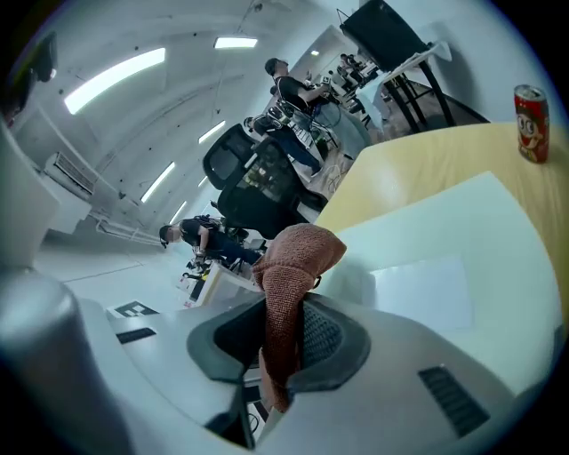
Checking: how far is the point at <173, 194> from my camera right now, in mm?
4612 millimetres
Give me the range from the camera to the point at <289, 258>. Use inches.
3.9 inches
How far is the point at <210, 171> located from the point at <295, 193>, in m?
0.476 metres
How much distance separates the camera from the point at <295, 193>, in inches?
31.1 inches
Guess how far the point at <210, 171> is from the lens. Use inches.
21.3 inches
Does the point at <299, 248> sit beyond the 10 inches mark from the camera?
No
